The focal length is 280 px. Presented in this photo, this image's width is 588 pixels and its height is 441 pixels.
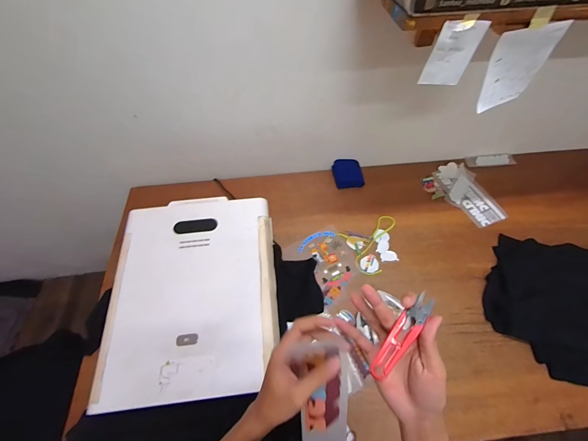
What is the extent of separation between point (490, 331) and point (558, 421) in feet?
0.761

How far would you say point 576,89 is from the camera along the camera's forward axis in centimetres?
126.4

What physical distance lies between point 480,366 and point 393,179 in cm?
67.5

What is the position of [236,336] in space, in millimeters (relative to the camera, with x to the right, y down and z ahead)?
(-134, 269, 659)

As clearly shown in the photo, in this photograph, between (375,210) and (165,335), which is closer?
(165,335)

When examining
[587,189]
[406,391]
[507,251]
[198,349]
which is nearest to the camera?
[406,391]

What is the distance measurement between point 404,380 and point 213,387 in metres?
0.431

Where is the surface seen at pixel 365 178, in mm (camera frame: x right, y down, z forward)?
(284, -169, 1128)

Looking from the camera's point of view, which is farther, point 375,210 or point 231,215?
point 375,210

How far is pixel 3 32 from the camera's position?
68.2 cm

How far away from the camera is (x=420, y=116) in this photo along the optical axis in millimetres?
1113

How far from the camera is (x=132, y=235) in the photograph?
77.3 cm

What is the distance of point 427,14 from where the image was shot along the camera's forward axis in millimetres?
435

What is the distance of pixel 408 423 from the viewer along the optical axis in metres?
0.339

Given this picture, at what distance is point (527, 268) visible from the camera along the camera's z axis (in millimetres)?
872

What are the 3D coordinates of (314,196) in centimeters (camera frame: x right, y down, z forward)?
(8.0, -9.4, 109.8)

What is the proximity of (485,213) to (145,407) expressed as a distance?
117.9 centimetres

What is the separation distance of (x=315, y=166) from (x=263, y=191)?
238 millimetres

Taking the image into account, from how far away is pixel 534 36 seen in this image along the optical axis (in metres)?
0.485

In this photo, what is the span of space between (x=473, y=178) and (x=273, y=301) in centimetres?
95.4

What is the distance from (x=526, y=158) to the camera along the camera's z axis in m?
1.214

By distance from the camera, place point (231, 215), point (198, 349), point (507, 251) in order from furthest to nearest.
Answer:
point (507, 251) > point (231, 215) > point (198, 349)

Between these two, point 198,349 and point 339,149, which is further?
point 339,149
